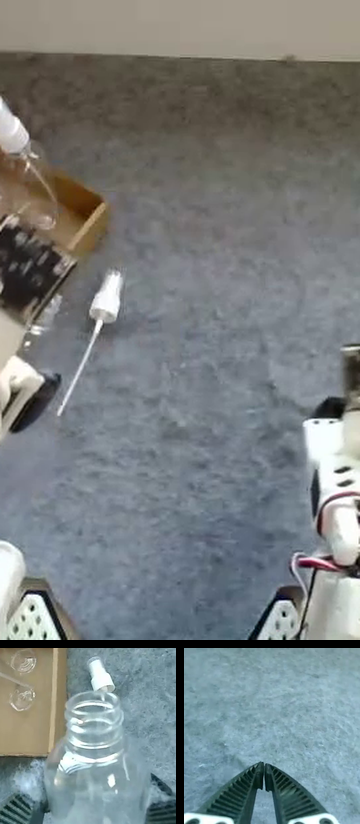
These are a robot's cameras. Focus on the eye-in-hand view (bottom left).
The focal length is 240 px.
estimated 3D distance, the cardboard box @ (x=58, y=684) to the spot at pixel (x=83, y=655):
58 mm
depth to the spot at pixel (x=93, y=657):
279 mm
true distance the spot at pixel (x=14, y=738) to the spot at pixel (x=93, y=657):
134 mm
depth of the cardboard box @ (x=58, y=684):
255 mm
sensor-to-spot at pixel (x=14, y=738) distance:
294 mm
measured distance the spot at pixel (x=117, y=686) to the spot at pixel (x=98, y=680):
26 mm
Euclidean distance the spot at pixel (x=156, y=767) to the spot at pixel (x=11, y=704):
186 mm
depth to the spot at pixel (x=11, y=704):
301 mm
